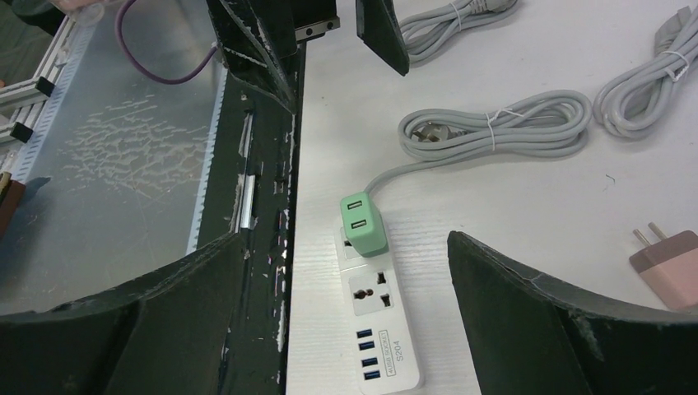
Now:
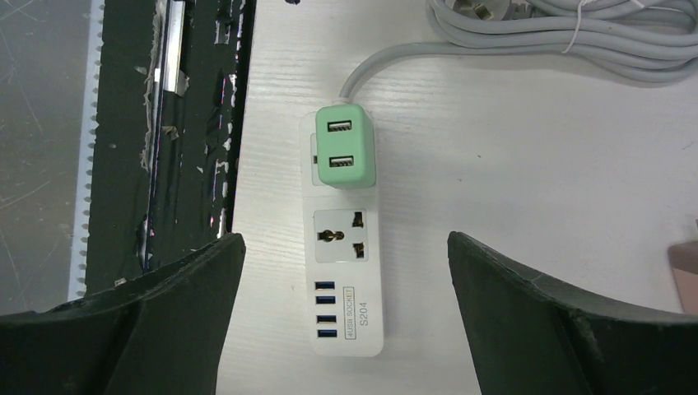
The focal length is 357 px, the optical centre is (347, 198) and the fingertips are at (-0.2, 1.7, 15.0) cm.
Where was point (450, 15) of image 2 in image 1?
[415, 143]
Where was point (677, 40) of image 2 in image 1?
[561, 128]
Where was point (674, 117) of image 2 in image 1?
[587, 172]
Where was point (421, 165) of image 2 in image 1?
[422, 240]
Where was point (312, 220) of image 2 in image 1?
[348, 285]
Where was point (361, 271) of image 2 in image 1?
[390, 316]
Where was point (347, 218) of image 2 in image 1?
[373, 278]
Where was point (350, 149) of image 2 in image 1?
[363, 216]
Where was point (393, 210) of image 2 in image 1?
[407, 272]
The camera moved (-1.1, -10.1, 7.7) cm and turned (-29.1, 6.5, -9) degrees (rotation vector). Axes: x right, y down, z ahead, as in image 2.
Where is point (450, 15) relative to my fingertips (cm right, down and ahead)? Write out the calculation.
In image 1: (415, 143)
Lens distortion: small
Without the rotation = (415, 143) rotated by (29.1, -6.5, 9) degrees = (410, -63)
Disparity in y = -63 − 15 = -78 px
Pixels from centre = -63 − 198 = -261 px
Depth = (focal length × move down − pixels from centre × move ahead) ÷ disparity = (357 × (-10.1) − (-261) × 7.7) ÷ (-78) = (-3605.7 − (-2009.7)) ÷ (-78) = -1596 ÷ (-78) = 20.5 cm
Right of the camera = (x − centre x) × depth ÷ focal length = (450 − 347) × 20.5 ÷ 357 = 5.9 cm
Down from the camera = (y − centre y) × depth ÷ focal length = (15 − 198) × 20.5 ÷ 357 = -10.5 cm
Offset = (right, down, depth) − fingertips = (5.9, -10.5, 20.5) − (-0.2, 1.7, 15.0) = (6.1, -12.2, 5.5) cm
Between the fingers? no
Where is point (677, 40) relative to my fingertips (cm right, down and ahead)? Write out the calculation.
In image 1: (561, 128)
Lens distortion: small
Without the rotation = (561, 128) rotated by (29.1, -6.5, 9) degrees = (576, -45)
Disparity in x = 576 − 677 = -101 px
Pixels from centre = 576 − 347 = 229 px
Depth = (focal length × move right − pixels from centre × move ahead) ÷ disparity = (357 × (-1.1) − 229 × 7.7) ÷ (-101) = (-392.7 − 1763.3) ÷ (-101) = -2156 ÷ (-101) = 21.3 cm
Right of the camera = (x − centre x) × depth ÷ focal length = (677 − 347) × 21.3 ÷ 357 = 19.7 cm
Down from the camera = (y − centre y) × depth ÷ focal length = (40 − 198) × 21.3 ÷ 357 = -9.4 cm
Offset = (right, down, depth) − fingertips = (19.7, -9.4, 21.3) − (-0.2, 1.7, 15.0) = (19.9, -11.1, 6.3) cm
Between the fingers? no
